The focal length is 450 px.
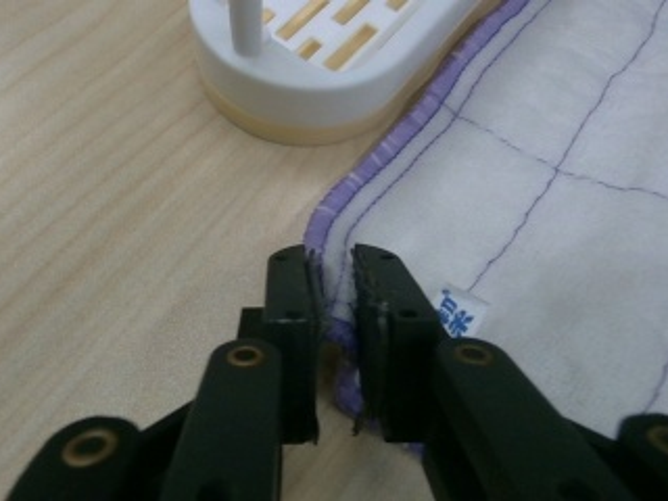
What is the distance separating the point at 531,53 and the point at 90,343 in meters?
0.161

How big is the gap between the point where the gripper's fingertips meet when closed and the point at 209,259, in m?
0.034

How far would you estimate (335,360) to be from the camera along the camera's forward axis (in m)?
0.096

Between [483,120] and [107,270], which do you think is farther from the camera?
[483,120]

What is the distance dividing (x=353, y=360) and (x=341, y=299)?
0.013 meters

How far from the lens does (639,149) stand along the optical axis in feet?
0.480

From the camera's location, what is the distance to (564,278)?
0.128 metres

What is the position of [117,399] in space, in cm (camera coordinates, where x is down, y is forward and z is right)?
(3.6, 10.5, -5.2)

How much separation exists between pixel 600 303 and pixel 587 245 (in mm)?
17

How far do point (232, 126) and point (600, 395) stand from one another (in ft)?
0.402

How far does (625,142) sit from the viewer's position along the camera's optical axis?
0.481 feet

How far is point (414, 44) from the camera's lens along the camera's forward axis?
12.2 centimetres

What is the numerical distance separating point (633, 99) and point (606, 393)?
0.312 ft

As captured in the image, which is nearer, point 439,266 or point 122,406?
point 122,406

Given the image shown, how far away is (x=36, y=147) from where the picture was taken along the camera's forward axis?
0.125 metres

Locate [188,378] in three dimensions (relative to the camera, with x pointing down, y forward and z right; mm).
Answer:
(31, 108, -36)

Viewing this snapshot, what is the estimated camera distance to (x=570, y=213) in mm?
136

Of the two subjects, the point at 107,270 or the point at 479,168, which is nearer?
the point at 107,270

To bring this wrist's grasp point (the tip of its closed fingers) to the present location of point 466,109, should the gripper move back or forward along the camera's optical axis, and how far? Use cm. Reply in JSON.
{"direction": "forward", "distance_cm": 3.1}

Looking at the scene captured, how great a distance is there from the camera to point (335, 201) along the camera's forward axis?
0.126m

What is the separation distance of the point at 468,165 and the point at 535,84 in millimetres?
40

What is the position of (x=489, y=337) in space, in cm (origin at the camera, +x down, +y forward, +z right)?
(2.2, 12.0, 4.0)

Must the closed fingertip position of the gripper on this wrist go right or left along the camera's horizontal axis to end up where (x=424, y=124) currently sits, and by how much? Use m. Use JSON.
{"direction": "right", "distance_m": 0.028}

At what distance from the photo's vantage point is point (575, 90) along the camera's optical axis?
15.2 centimetres

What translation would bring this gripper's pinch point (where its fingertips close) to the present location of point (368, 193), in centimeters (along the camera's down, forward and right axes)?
(-2.4, 1.7, 1.0)
